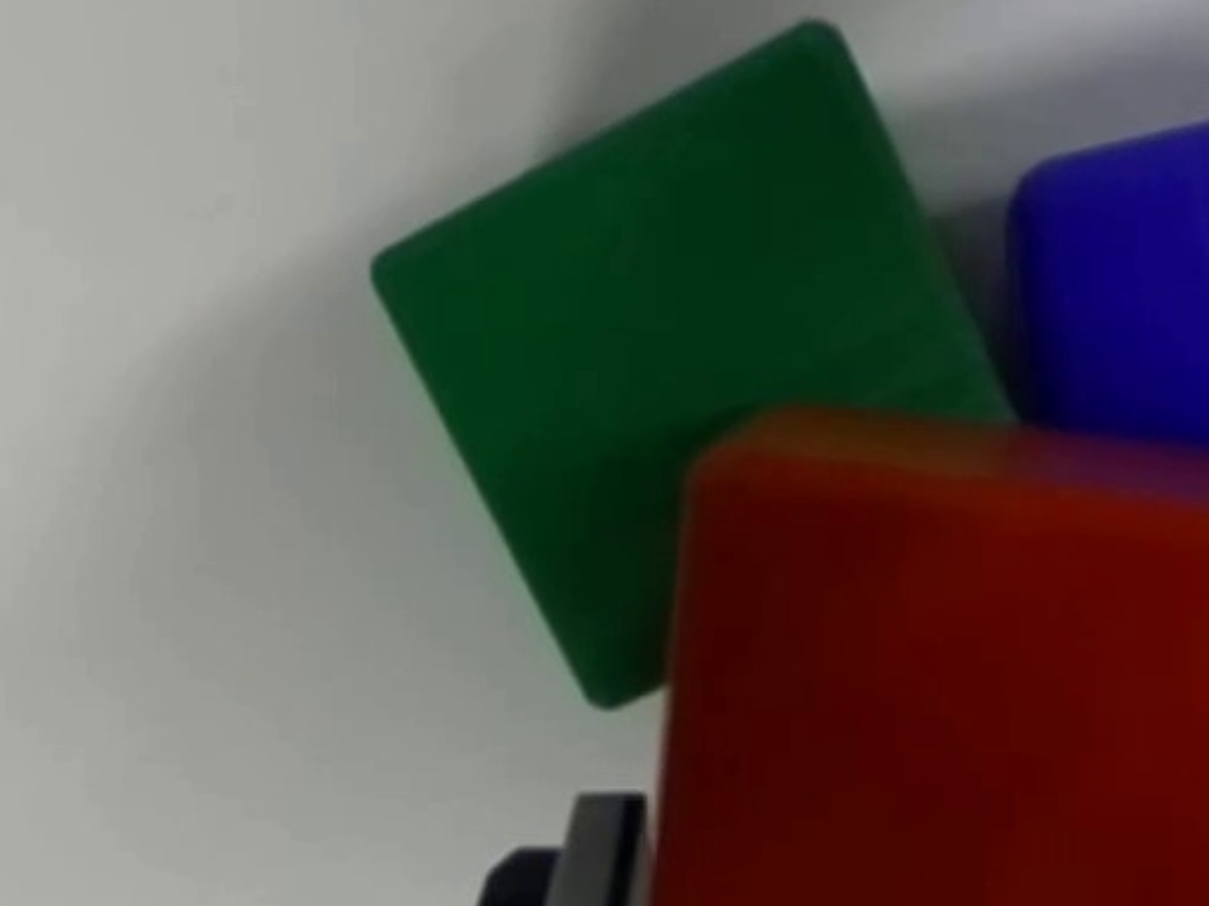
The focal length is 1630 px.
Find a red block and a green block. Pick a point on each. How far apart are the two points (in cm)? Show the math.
Red block: at (1062, 653), depth ≈ 10.5 cm
Green block: at (689, 283), depth ≈ 15.1 cm
Gap in the image plane ≈ 4.3 cm
Depth gap = 15.1 − 10.5 = 4.6 cm
Straight-line distance = √(gap in the image plane² + depth gap²) = √(4.3² + 4.6²) = 6.3 cm
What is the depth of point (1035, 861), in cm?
10.8
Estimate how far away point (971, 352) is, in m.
0.149
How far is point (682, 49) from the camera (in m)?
0.195
